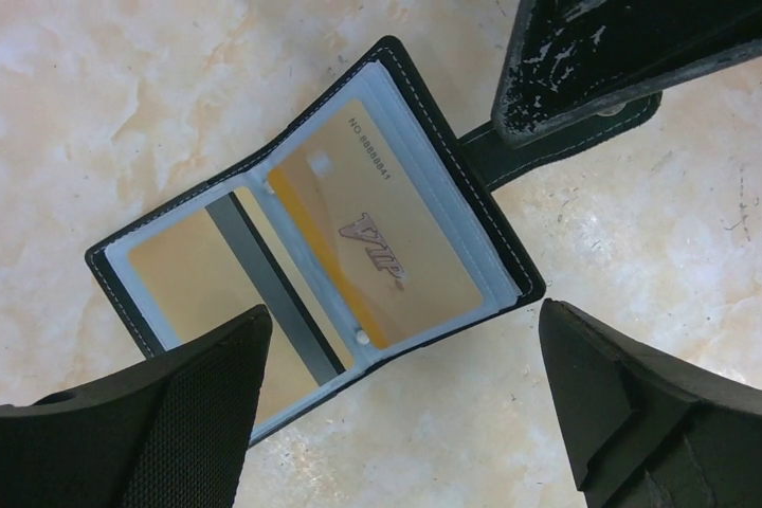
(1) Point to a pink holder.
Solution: I can't see the pink holder here.
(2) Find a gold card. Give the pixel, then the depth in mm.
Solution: (379,233), 164 mm
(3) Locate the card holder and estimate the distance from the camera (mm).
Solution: (437,159), 148 mm
